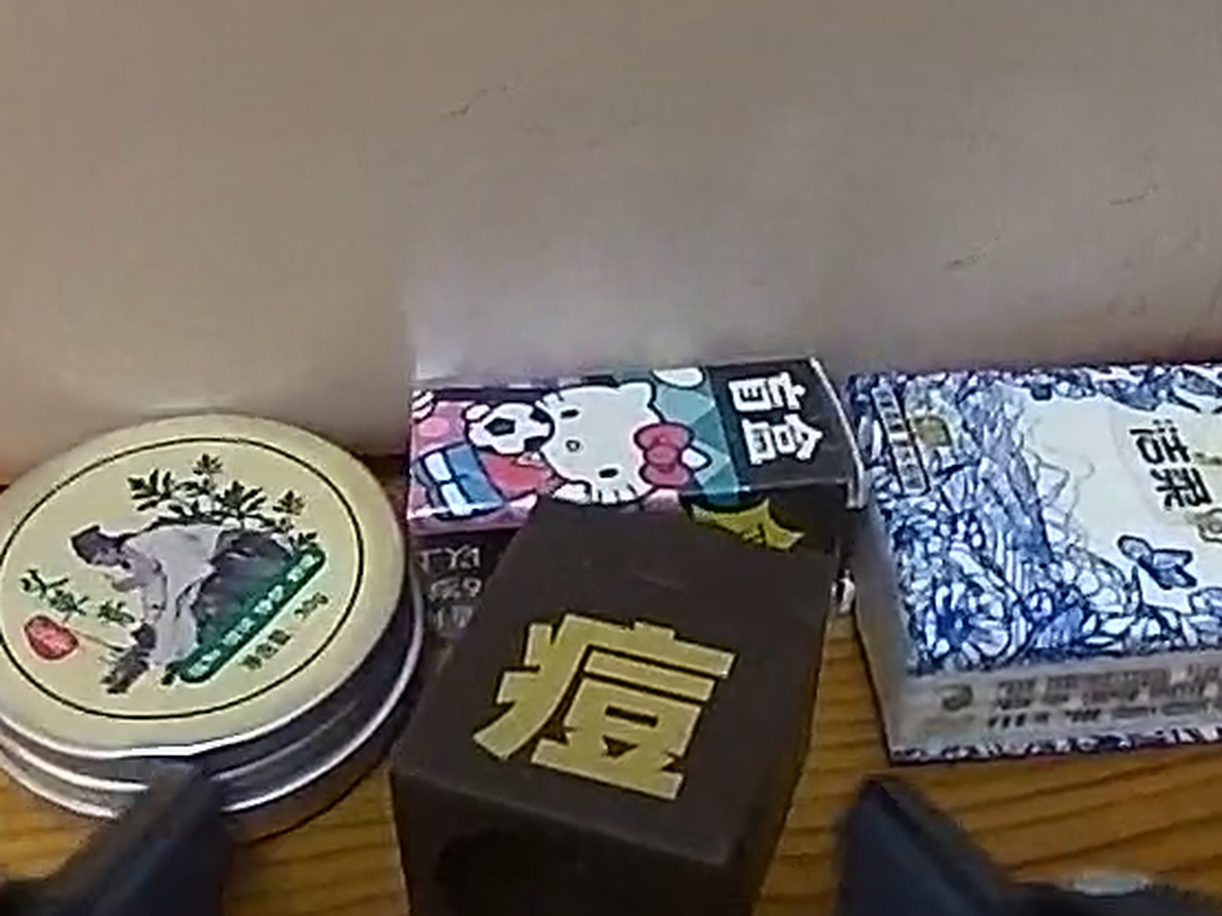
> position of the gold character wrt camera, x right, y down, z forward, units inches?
0.2, 1.3, 5.7
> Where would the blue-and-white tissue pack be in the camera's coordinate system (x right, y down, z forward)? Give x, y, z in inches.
2.6, 0.6, 7.0
